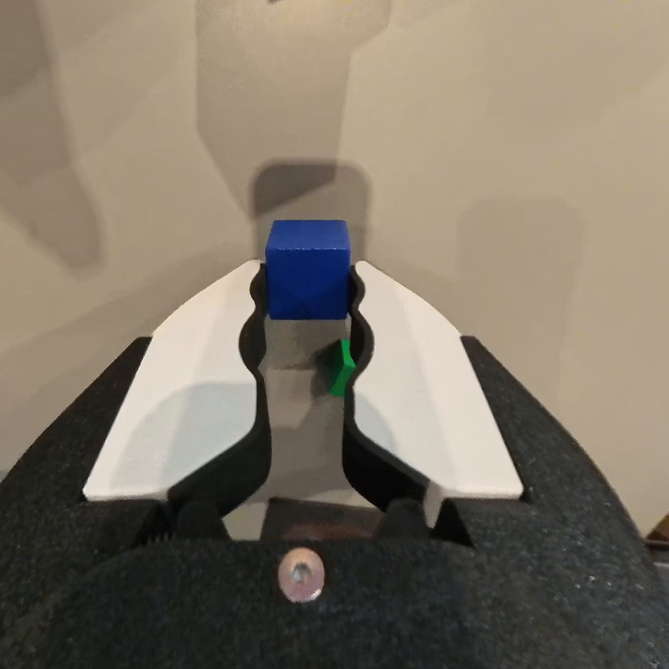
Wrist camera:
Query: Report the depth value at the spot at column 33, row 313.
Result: 182 mm.
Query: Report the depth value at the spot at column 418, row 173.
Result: 159 mm.
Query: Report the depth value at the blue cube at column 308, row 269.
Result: 118 mm.
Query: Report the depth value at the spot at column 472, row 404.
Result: 81 mm.
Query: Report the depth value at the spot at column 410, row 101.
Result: 143 mm.
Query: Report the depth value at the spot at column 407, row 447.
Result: 72 mm.
